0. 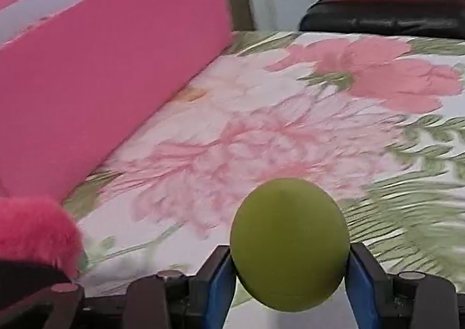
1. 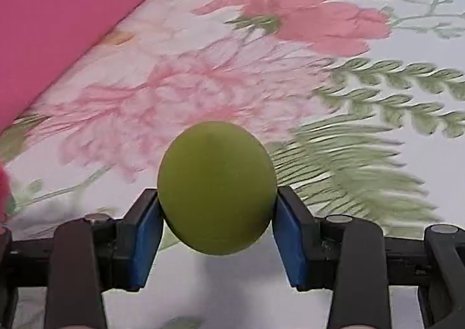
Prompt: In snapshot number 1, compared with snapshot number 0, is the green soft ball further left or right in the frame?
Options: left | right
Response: left

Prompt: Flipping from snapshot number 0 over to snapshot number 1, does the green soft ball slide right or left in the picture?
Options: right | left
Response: left

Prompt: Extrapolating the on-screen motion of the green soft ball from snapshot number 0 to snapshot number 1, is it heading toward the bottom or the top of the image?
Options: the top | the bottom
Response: the top

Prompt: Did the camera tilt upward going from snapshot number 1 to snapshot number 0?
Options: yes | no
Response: yes

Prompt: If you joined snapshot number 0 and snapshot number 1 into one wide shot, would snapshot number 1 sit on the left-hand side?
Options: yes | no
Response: no

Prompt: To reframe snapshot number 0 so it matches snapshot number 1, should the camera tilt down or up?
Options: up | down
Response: down

